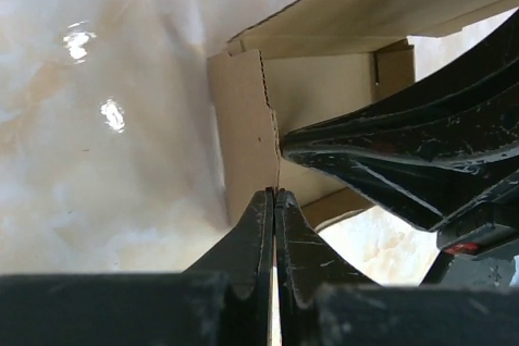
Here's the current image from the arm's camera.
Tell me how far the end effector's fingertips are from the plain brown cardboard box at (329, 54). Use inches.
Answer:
4.6in.
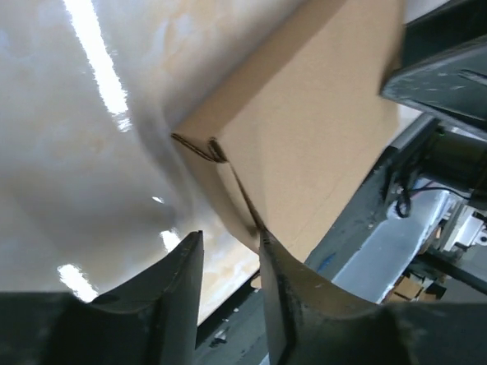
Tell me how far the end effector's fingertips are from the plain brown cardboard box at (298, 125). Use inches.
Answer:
2.3in.
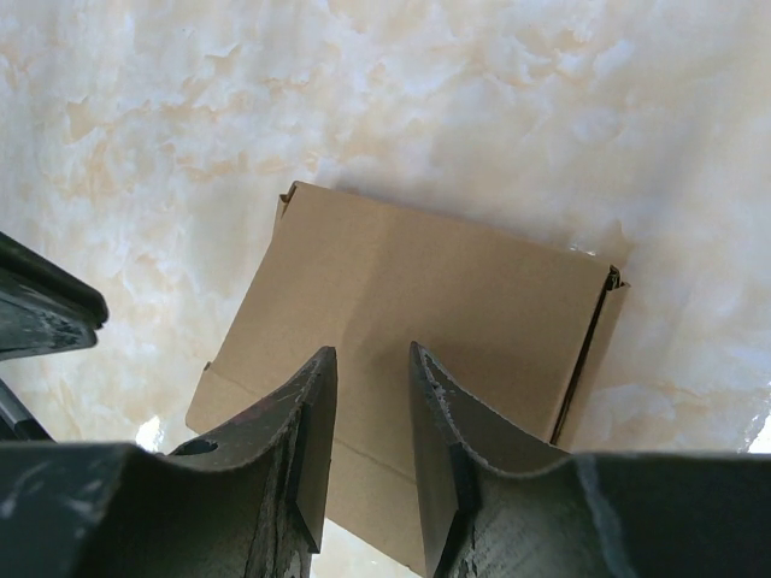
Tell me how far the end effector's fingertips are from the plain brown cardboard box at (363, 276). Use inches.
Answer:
1.3in.
